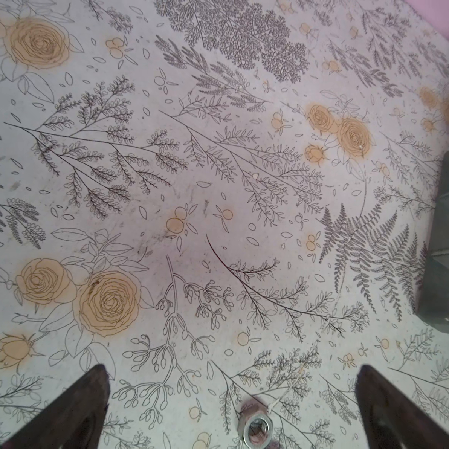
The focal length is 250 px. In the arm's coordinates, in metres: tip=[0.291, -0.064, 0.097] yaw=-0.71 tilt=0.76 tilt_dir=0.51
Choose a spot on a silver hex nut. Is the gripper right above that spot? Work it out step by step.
Silver hex nut: at (256, 429)
Spot straight below the gripper: (191, 342)
Offset right in the picture ~ 0.049 m
Offset up in the picture ~ -0.057 m
Picture right, in the arm's axes = (cos(yaw), sin(yaw)) = (cos(-0.71), sin(-0.71)) = (0.758, -0.652)
Picture up, in the arm's axes = (-sin(yaw), cos(yaw)) = (0.652, 0.758)
Move = offset right * picture right + offset up * picture up = 0.049 * (0.758, -0.652) + (-0.057) * (0.652, 0.758) = (0.000, -0.075) m
Goal = tip + move = (0.291, -0.064) + (0.000, -0.075) = (0.291, -0.139) m
Length of the move = sqrt(0.000**2 + (-0.075)**2) = 0.075 m
Lined up (within 0.02 m)? 0.075 >= 0.02, so no
